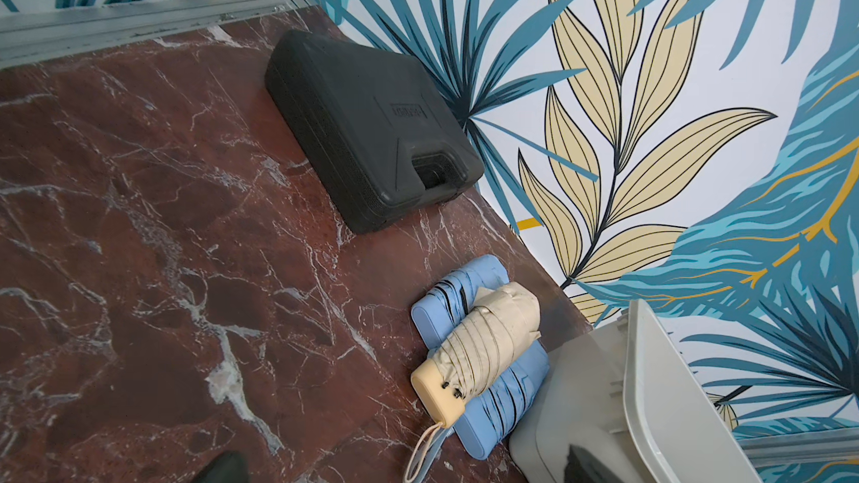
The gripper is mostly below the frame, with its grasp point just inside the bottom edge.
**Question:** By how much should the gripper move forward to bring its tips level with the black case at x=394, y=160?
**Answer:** 28.5 cm.

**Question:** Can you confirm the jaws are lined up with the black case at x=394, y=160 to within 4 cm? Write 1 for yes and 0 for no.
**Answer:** 1

